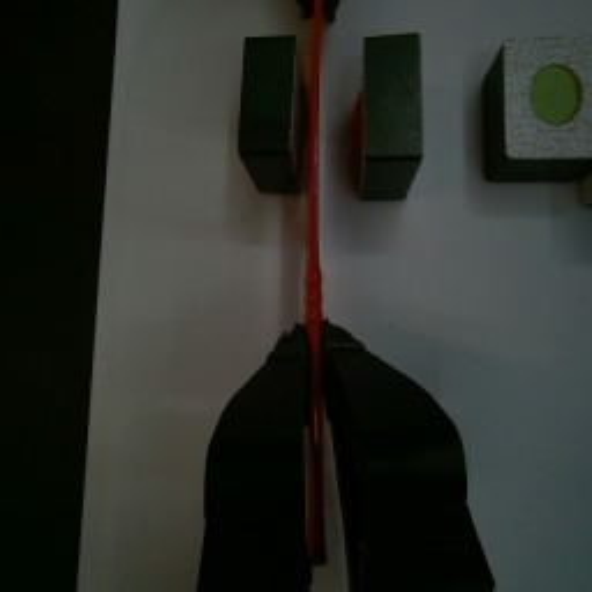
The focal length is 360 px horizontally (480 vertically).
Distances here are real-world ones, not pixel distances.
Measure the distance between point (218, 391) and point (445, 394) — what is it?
0.313 ft

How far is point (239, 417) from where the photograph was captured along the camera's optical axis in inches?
3.19

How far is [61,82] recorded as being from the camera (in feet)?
0.58

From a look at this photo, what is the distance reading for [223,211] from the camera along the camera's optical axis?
16.4 cm

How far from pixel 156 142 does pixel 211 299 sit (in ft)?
0.20

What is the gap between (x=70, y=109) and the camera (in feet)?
0.57

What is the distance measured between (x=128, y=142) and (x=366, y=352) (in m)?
0.14

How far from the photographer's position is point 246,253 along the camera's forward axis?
0.16 meters

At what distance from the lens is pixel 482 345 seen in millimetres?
146

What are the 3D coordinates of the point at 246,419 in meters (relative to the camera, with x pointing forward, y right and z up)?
(0.081, -0.012, -0.021)

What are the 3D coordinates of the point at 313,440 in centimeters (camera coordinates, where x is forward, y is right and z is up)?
(11.1, 0.5, -3.3)

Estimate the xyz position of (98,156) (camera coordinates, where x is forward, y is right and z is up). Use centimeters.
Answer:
(17.1, -9.5, 5.0)

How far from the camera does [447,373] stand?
147 mm

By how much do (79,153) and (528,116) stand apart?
0.633ft

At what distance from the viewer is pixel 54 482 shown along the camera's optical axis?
163 mm

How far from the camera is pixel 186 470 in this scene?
15.8 cm

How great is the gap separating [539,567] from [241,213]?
161mm

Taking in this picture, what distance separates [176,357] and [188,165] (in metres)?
0.07
